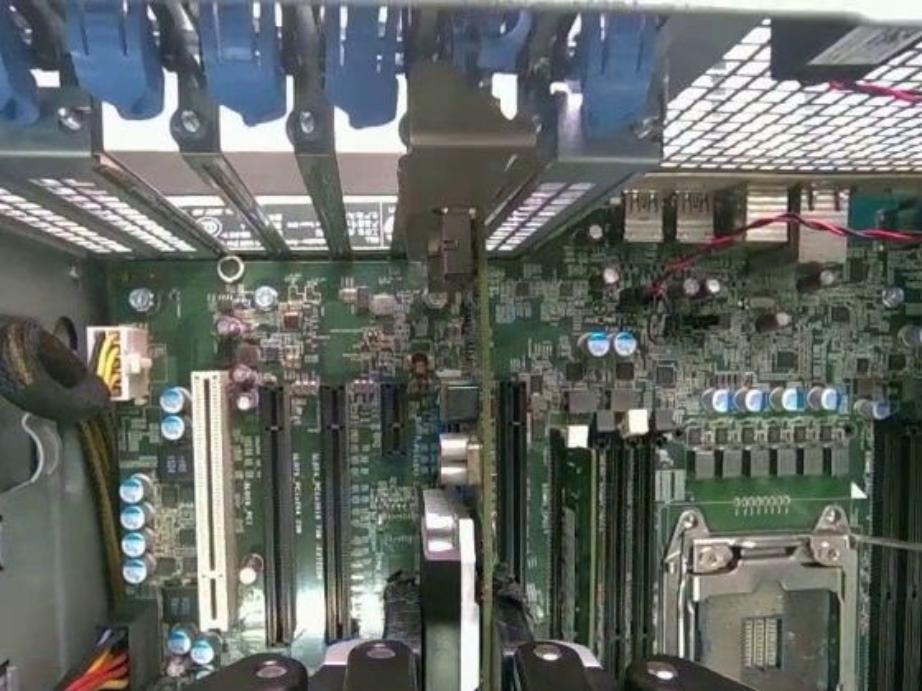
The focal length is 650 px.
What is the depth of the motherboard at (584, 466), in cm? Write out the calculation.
Actual span ≈ 28.0 cm
Edge pixels: (119, 436), (886, 486)
Span in pixels = sqrt((886 - 119)^2 + (486 - 436)^2) = 769 px
Depth = focal length * actual span / span in pixels = 650 * 28.0 / 769 = 23.7 cm
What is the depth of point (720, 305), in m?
0.234
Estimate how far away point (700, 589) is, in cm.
23.3
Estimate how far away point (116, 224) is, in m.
0.168
